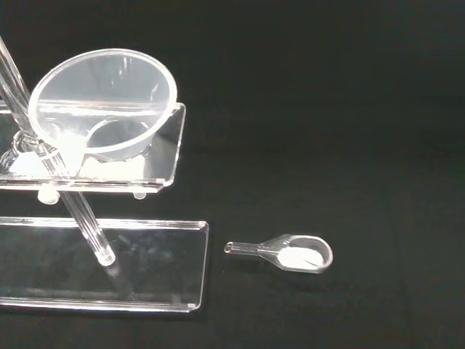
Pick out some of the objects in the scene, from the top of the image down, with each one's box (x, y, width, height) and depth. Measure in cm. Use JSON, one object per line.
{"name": "clear glass tube", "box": [0, 38, 116, 228], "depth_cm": 28.0}
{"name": "clear acrylic stand", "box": [0, 46, 209, 267], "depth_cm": 44.8}
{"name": "clear plastic cup", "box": [28, 49, 149, 112], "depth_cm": 31.1}
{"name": "clear glass scoop", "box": [224, 234, 109, 39], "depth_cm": 44.1}

